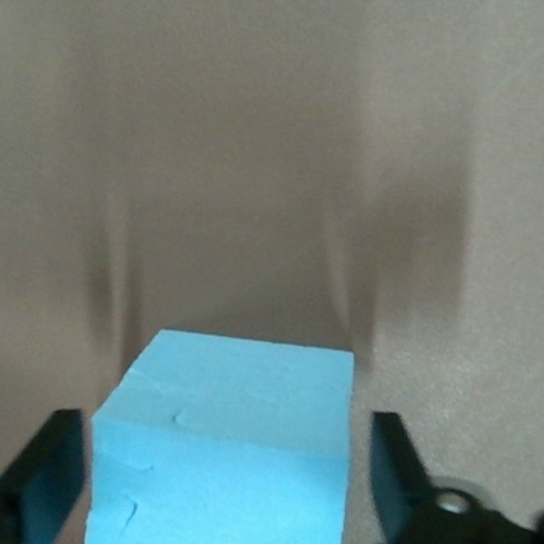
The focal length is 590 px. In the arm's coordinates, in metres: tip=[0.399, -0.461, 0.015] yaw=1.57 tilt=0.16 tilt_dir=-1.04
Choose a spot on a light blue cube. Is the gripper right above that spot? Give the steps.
Light blue cube: pixel (228, 470)
Going straight down, the gripper lands at: (226, 454)
Offset right in the picture ≈ 0.008 m
Offset up in the picture ≈ 0.016 m (measured parallel to the ground, though from here the point appears below the landing spot)
Picture right, in the arm's axes = (cos(yaw), sin(yaw)) = (cos(1.57), sin(1.57)) = (0.001, 1.000)
Picture up, in the arm's axes = (-sin(yaw), cos(yaw)) = (-1.000, 0.001)
Move = offset right × picture right + offset up × picture up = 0.008 × (0.001, 1.000) + 0.016 × (-1.000, 0.001) = (-0.016, 0.008) m
New position = tip + move = (0.399, -0.461) + (-0.016, 0.008) = (0.383, -0.453) m
Length of the move = √((-0.016)² + 0.008²) = 0.018 m
Lined up (within 0.02 m)? 0.018 < 0.02, so yes
